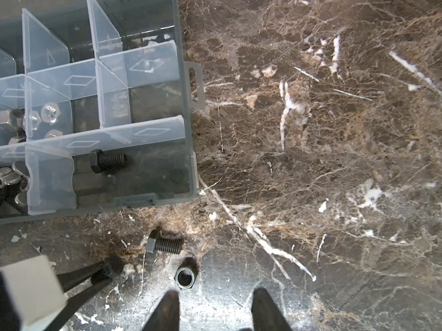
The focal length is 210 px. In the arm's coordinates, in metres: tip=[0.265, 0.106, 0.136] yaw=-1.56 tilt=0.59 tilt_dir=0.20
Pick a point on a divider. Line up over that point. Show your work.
Divider: at (52, 177)
Spot straight below the gripper: (231, 248)
Offset right in the picture ~ -0.179 m
Offset up in the picture ~ 0.065 m
Picture right, in the arm's axes = (cos(yaw), sin(yaw)) = (cos(-1.56), sin(-1.56)) = (0.011, -1.000)
Picture up, in the arm's axes = (-sin(yaw), cos(yaw)) = (1.000, 0.011)
Move = offset right * picture right + offset up * picture up = -0.179 * (0.011, -1.000) + 0.065 * (1.000, 0.011) = (0.063, 0.180) m
Goal = tip + move = (0.265, 0.106) + (0.063, 0.180) = (0.328, 0.286) m
Length of the move = sqrt(0.063**2 + 0.180**2) = 0.191 m
Lined up before moving (within 0.02 m)? 0.191 >= 0.02, so no
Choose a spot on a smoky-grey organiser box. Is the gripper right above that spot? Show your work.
Smoky-grey organiser box: at (188, 149)
Spot straight below the gripper: (231, 248)
Offset right in the picture ~ -0.036 m
Offset up in the picture ~ 0.086 m
Picture right, in the arm's axes = (cos(yaw), sin(yaw)) = (cos(-1.56), sin(-1.56)) = (0.011, -1.000)
Picture up, in the arm's axes = (-sin(yaw), cos(yaw)) = (1.000, 0.011)
Move = offset right * picture right + offset up * picture up = -0.036 * (0.011, -1.000) + 0.086 * (1.000, 0.011) = (0.086, 0.037) m
Goal = tip + move = (0.265, 0.106) + (0.086, 0.037) = (0.351, 0.143) m
Length of the move = sqrt(0.086**2 + 0.037**2) = 0.094 m
Lined up (within 0.02 m)? 0.094 >= 0.02, so no
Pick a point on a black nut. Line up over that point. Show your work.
Black nut: at (185, 277)
Spot straight below the gripper: (231, 248)
Offset right in the picture ~ -0.048 m
Offset up in the picture ~ -0.028 m
Picture right, in the arm's axes = (cos(yaw), sin(yaw)) = (cos(-1.56), sin(-1.56)) = (0.011, -1.000)
Picture up, in the arm's axes = (-sin(yaw), cos(yaw)) = (1.000, 0.011)
Move = offset right * picture right + offset up * picture up = -0.048 * (0.011, -1.000) + (-0.028) * (1.000, 0.011) = (-0.029, 0.048) m
Goal = tip + move = (0.265, 0.106) + (-0.029, 0.048) = (0.236, 0.154) m
Length of the move = sqrt((-0.029)**2 + 0.048**2) = 0.056 m
Lined up before moving (within 0.02 m)? 0.056 >= 0.02, so no
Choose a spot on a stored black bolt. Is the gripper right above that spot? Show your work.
Stored black bolt: at (108, 160)
Spot straight below the gripper: (231, 248)
Offset right in the picture ~ -0.131 m
Offset up in the picture ~ 0.083 m
Picture right, in the arm's axes = (cos(yaw), sin(yaw)) = (cos(-1.56), sin(-1.56)) = (0.011, -1.000)
Picture up, in the arm's axes = (-sin(yaw), cos(yaw)) = (1.000, 0.011)
Move = offset right * picture right + offset up * picture up = -0.131 * (0.011, -1.000) + 0.083 * (1.000, 0.011) = (0.082, 0.132) m
Goal = tip + move = (0.265, 0.106) + (0.082, 0.132) = (0.347, 0.238) m
Length of the move = sqrt(0.082**2 + 0.132**2) = 0.155 m
Lined up (within 0.02 m)? 0.155 >= 0.02, so no
